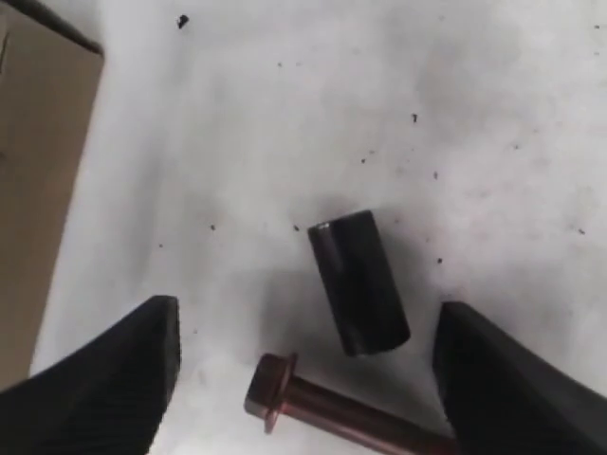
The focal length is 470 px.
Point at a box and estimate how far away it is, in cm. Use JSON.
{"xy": [38, 190], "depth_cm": 13.1}
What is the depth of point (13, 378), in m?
0.14
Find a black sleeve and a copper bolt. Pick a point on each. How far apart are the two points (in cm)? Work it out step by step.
Black sleeve: pixel (358, 282), depth ≈ 11.8 cm
Copper bolt: pixel (326, 409), depth ≈ 12.2 cm
Offset in the image plane ≈ 3.4 cm
Depth offset = 12.2 − 11.8 = 0.4 cm
Straight-line distance = √(offset in the image plane² + depth offset²) = √(3.4² + 0.4²) = 3.4 cm
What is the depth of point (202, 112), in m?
0.14
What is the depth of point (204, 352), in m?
0.14
